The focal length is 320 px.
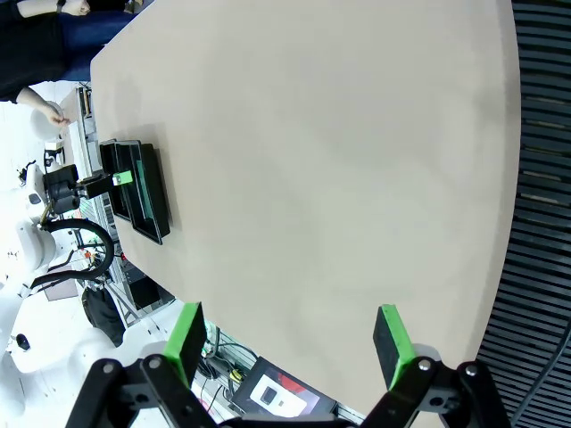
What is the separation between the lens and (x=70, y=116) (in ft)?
5.06

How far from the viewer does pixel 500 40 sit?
0.505ft

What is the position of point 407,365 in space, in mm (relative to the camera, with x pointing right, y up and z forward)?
(41, -47, 93)

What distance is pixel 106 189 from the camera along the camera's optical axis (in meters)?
0.54

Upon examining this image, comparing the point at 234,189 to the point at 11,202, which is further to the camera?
the point at 11,202

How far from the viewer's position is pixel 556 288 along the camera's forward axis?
0.16 meters

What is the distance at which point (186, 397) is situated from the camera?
0.07m

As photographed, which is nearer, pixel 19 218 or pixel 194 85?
pixel 194 85

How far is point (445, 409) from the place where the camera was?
0.09m

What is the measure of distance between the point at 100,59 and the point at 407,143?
0.76 metres

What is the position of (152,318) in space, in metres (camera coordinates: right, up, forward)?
(-0.392, -0.285, 0.861)

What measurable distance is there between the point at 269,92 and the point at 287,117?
0.115ft

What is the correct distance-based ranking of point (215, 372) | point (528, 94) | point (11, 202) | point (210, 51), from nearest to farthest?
point (528, 94) → point (210, 51) → point (11, 202) → point (215, 372)

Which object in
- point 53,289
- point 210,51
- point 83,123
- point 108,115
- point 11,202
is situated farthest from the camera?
point 53,289

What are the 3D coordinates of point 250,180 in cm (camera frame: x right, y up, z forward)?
(-4.1, 5.0, 37.6)

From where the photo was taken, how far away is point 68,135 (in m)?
1.70

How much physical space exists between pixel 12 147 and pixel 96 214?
1.82m

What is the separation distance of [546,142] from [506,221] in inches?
2.79

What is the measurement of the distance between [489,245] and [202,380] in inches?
48.19

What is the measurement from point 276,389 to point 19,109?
337.3 cm

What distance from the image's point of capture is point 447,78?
0.19 m

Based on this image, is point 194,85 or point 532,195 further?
point 194,85

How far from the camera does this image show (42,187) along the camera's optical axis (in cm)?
48.2
